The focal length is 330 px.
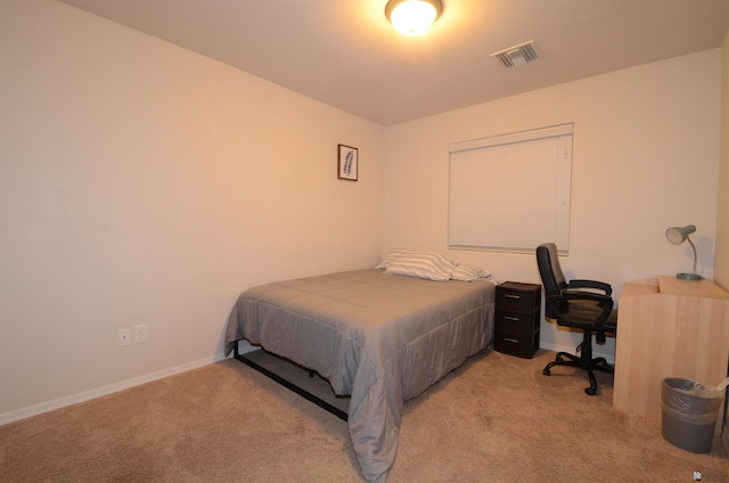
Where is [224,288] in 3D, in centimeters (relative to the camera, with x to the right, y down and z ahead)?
(-124, 42, 295)

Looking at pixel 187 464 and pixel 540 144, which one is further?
pixel 540 144

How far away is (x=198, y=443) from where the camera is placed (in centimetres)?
184

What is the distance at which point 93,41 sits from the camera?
2.20m

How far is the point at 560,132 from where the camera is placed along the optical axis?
3174mm

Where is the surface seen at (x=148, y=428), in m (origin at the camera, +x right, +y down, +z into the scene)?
(-1.27, 1.10, 1.95)

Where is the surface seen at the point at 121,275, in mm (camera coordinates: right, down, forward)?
(-1737, 240, 2375)

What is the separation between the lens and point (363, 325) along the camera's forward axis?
6.50 feet

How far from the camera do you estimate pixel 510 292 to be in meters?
3.12

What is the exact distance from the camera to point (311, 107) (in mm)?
3590

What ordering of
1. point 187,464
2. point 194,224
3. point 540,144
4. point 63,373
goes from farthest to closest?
1. point 540,144
2. point 194,224
3. point 63,373
4. point 187,464

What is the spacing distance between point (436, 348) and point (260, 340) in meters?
1.39

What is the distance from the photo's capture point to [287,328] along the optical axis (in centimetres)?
244

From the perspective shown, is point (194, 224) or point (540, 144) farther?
point (540, 144)

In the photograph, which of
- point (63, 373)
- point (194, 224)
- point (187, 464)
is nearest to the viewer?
point (187, 464)

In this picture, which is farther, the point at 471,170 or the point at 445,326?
the point at 471,170

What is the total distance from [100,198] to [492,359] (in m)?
3.35

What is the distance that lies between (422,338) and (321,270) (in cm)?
181

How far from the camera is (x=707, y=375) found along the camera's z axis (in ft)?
6.53

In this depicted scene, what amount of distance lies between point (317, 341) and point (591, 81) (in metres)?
3.25

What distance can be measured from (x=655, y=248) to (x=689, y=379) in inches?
45.9

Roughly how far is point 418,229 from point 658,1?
9.30 feet

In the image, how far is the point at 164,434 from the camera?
6.24 feet
